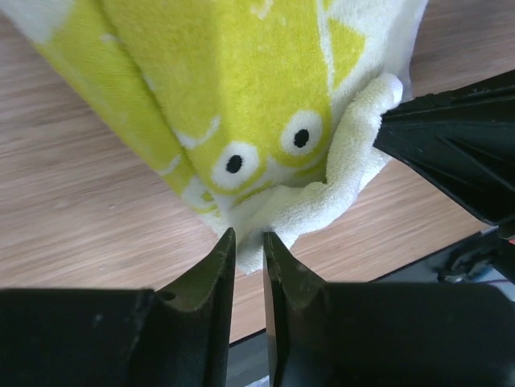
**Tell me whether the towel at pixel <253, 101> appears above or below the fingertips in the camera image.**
above

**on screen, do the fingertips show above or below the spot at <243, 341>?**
above

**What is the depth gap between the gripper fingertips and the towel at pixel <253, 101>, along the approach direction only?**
about 3.0cm

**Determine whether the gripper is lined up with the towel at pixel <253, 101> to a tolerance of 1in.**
nope

